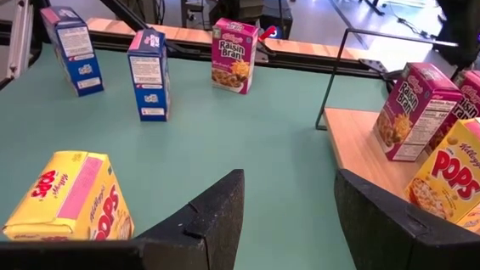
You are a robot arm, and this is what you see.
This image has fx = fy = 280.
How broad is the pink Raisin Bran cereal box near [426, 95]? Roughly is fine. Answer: 78 millimeters
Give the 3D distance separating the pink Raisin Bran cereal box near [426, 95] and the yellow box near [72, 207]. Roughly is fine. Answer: 367 millimeters
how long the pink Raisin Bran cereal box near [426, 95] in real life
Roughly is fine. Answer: 127 millimeters
